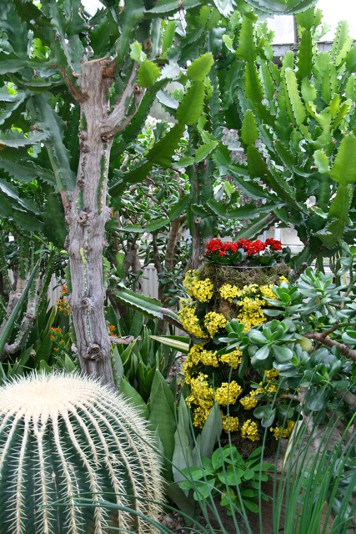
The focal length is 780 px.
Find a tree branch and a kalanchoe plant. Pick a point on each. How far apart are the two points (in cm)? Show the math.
Tree branch: at (122, 107), depth ≈ 329.2 cm
Kalanchoe plant: at (247, 253), depth ≈ 355.2 cm
Gap across the image ≈ 82.2 cm
Depth gap = 355.2 − 329.2 = 26.0 cm
Straight-line distance = √(gap across the image² + depth gap²) = √(82.2² + 26.0²) = 86.2 cm
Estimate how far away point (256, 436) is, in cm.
334.6
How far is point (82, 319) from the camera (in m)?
3.386
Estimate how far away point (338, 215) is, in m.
3.897
